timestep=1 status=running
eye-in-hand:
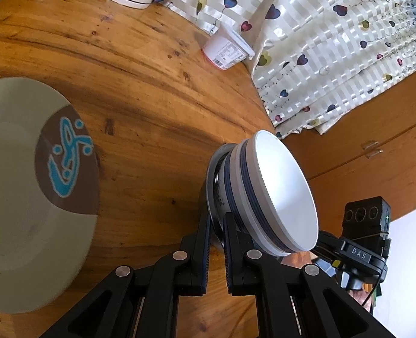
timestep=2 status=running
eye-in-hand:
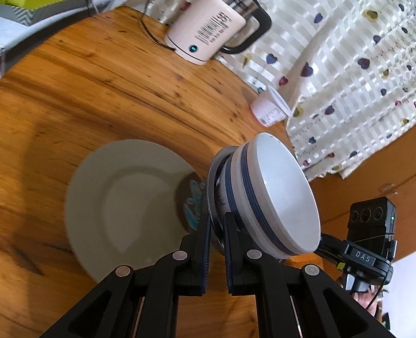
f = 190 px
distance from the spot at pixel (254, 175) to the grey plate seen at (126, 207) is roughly 0.108 m
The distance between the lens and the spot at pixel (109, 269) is 0.108 m.
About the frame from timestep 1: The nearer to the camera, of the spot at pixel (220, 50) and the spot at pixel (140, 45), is the spot at pixel (140, 45).
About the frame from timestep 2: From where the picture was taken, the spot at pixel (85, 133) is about 0.170 m away.
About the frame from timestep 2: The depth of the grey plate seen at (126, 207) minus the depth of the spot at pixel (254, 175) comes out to 0.032 m.
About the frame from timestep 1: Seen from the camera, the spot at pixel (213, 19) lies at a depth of 0.494 m.
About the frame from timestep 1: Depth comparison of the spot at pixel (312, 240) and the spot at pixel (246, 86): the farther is the spot at pixel (246, 86).
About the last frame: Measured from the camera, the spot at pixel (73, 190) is 0.113 m away.
